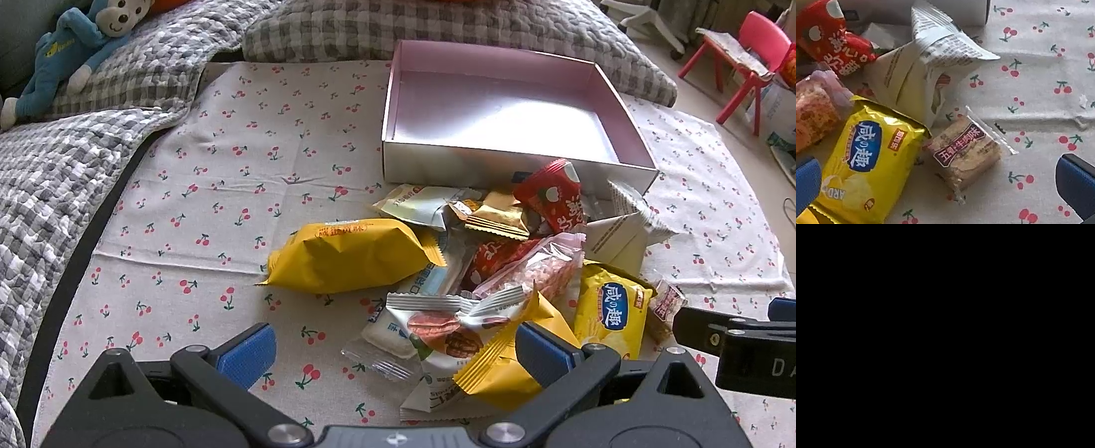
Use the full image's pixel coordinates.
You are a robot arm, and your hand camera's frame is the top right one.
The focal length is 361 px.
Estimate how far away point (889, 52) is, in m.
0.29
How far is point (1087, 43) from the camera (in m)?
0.30
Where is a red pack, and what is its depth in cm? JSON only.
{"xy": [829, 39], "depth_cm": 24.9}
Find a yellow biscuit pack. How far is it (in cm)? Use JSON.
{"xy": [868, 158], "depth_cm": 22.0}
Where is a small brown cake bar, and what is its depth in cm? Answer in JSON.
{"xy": [965, 150], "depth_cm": 22.7}
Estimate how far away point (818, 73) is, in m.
0.24
